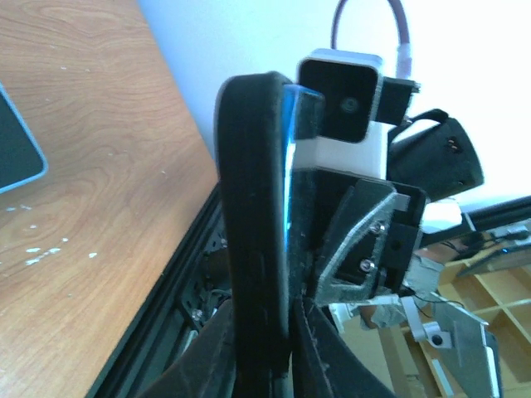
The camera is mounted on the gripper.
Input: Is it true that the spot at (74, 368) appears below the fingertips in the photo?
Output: Yes
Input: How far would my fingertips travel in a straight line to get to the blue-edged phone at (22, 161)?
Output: Approximately 260 mm
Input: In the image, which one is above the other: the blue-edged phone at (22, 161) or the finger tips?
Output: The blue-edged phone at (22, 161)
